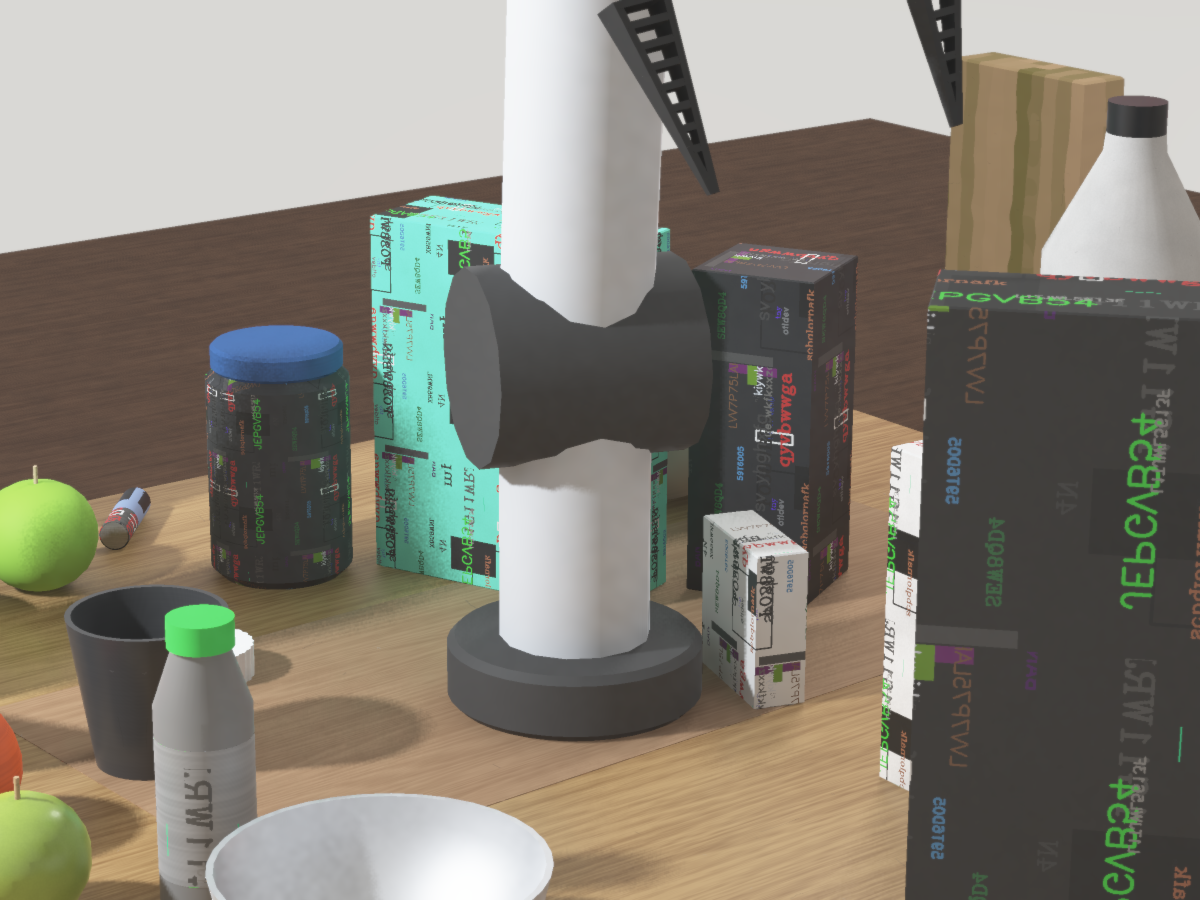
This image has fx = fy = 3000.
- camera-to-pixel [91, 868] distance: 1.36 m
- deeper object, the jar at pixel [279, 457] vs the bottle at pixel [200, 747]: the jar
- the battery at pixel [124, 518] depth (from camera): 1.78 m
- the box at pixel [754, 608] z distance from camera: 1.53 m
